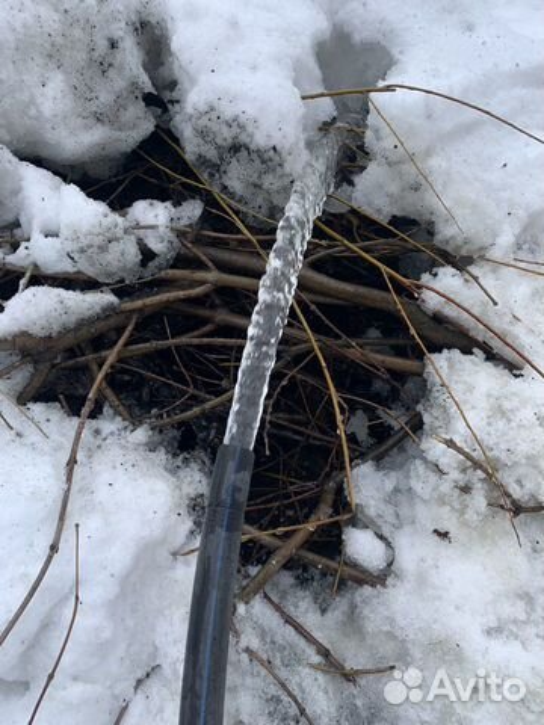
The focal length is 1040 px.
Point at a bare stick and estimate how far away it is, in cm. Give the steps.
Location: (319, 561)
Endpoints: (244, 530), (383, 585)
Apparent span = sqrt((383 - 244)^2 + (585 - 530)^2) = 149 px
Real span: about 14.0 cm
Distance = focal length * real span / apparent span = 1040 * 14.0 / 149 = 97.7 cm
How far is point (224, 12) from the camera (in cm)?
101.9
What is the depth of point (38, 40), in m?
0.997
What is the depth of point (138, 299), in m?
0.995
